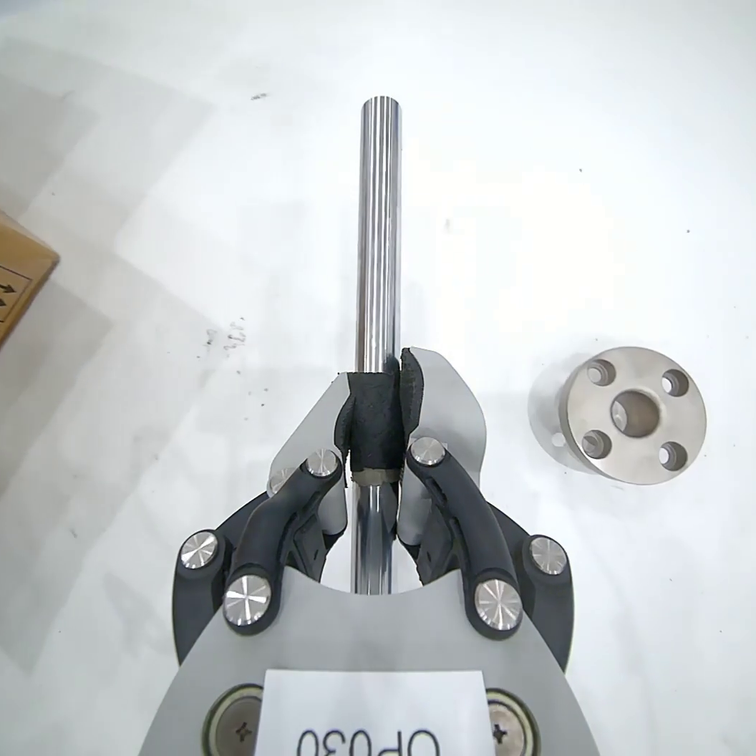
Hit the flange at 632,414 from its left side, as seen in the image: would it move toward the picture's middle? No.
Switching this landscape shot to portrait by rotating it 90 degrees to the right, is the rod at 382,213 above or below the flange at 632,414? Above.
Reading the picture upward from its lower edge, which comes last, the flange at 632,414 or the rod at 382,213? The rod.
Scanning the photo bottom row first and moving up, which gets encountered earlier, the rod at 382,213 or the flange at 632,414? The flange.
